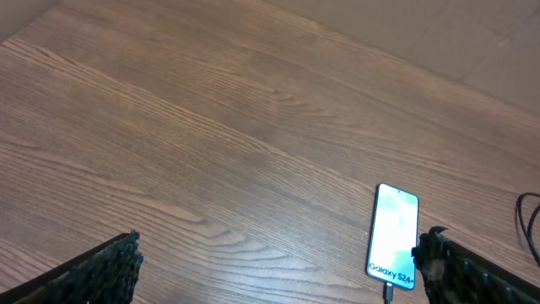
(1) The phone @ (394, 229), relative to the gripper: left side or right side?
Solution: right
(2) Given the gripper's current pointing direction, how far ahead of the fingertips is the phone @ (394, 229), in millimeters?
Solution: approximately 273mm
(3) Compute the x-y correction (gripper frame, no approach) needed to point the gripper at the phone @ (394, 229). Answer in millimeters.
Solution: right by 201mm, then down by 235mm
